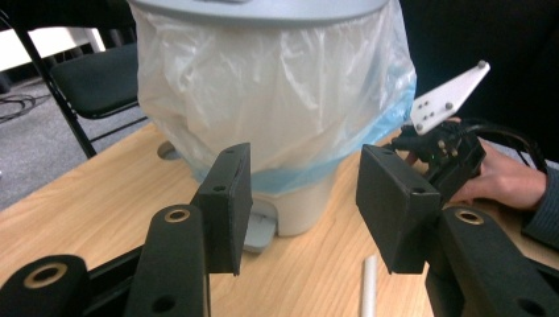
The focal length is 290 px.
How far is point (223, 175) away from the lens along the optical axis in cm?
8.6

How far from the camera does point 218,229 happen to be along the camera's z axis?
0.078 meters

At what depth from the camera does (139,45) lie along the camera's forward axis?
0.663 ft

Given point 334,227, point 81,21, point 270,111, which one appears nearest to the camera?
point 270,111

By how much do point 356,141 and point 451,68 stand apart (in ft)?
3.465

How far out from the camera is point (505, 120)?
1.074 meters

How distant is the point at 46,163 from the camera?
4.026 ft

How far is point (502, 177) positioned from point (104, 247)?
44.1cm

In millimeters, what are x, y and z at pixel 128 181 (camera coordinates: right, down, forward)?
(-205, 31, 387)

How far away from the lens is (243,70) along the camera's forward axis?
0.169 meters

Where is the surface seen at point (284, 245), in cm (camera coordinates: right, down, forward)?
(0.5, 9.7, 32.5)

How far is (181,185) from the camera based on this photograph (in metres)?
0.384

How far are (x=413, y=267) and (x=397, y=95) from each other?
20.5 cm

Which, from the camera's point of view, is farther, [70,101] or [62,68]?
[62,68]

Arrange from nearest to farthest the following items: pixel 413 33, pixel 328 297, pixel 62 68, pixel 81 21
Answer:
pixel 328 297
pixel 81 21
pixel 62 68
pixel 413 33

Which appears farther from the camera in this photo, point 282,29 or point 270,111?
point 270,111

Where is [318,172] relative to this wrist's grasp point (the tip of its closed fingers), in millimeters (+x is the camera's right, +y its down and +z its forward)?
(24, 4, 132)

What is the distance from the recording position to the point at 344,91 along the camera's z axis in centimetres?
18.3

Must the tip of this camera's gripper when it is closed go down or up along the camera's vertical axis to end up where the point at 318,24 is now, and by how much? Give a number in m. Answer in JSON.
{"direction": "up", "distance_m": 0.080}

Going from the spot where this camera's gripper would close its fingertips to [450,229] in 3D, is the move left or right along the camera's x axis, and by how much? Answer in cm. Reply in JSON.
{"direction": "right", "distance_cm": 3.0}

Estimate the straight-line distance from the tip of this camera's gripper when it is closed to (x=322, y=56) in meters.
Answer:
0.084

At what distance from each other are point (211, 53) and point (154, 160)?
0.961 ft

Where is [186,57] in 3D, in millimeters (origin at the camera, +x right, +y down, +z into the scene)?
(-56, -61, 172)

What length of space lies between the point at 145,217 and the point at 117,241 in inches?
1.51

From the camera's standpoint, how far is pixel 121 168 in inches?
15.92

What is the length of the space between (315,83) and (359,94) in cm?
4.3

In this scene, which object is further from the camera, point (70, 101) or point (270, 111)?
point (70, 101)
